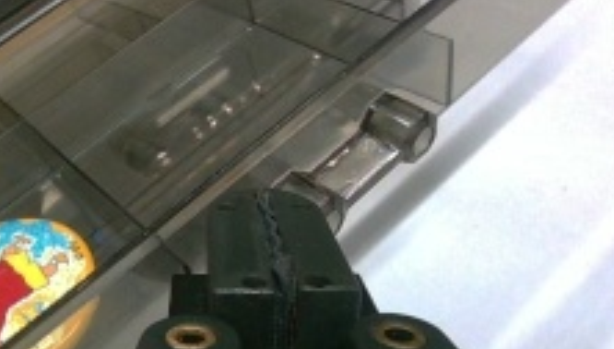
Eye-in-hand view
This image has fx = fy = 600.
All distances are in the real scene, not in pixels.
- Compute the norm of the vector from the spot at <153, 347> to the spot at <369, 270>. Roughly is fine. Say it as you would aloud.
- fourteen centimetres
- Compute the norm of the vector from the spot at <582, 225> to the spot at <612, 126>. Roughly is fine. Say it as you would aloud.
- five centimetres
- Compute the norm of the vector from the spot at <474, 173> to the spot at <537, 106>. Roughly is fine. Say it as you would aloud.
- four centimetres
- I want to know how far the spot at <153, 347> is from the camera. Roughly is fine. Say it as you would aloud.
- seven centimetres
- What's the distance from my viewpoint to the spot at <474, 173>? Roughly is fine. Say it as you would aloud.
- twenty-two centimetres
